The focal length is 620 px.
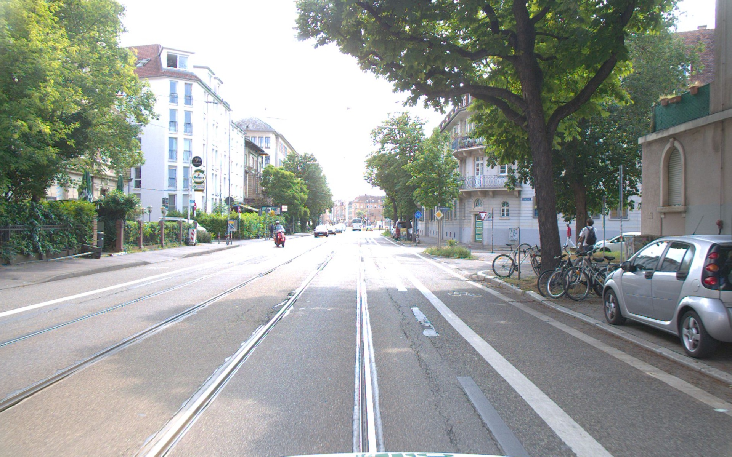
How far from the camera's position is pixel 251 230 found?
60678mm

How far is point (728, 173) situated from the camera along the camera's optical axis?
15219 millimetres

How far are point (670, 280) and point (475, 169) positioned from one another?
44628 mm

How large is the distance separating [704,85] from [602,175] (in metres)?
13.4

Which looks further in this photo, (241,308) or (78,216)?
(78,216)

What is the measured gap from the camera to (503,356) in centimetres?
738

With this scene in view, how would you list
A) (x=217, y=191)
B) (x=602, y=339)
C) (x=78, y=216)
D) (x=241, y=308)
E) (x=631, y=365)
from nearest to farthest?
(x=631, y=365)
(x=602, y=339)
(x=241, y=308)
(x=78, y=216)
(x=217, y=191)

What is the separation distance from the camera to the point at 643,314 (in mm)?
9187

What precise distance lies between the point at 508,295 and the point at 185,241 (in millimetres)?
28874

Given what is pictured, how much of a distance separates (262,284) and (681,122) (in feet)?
41.3

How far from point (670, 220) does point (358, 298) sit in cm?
1062

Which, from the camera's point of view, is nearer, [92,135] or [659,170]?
[659,170]

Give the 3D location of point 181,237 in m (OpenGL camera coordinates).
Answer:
(-11.77, -0.74, -37.99)

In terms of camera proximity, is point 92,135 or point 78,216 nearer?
point 92,135

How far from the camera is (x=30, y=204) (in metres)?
21.5

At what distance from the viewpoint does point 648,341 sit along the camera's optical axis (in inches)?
339

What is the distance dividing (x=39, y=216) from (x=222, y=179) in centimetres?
5391

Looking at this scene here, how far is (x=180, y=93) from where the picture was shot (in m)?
62.0

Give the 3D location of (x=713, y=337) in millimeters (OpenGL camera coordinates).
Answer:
(4123, -1301, -7429)

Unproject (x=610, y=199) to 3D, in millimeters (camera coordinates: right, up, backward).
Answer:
(12174, 1223, -31455)

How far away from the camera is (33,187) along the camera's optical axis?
19.9 m

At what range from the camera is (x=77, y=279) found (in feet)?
56.7

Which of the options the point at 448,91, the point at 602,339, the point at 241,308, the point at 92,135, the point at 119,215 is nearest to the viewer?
the point at 602,339
